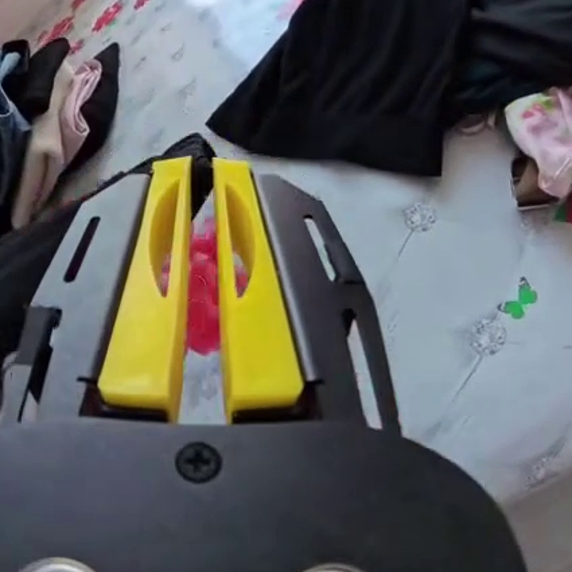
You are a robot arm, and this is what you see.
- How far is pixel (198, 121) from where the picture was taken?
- 56.1 cm
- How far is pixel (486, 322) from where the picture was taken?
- 33.9 cm
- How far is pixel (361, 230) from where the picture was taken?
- 40.9 cm
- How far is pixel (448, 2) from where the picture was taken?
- 33.4 cm
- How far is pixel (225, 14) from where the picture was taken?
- 61.2 cm
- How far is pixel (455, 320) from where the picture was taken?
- 35.1 cm
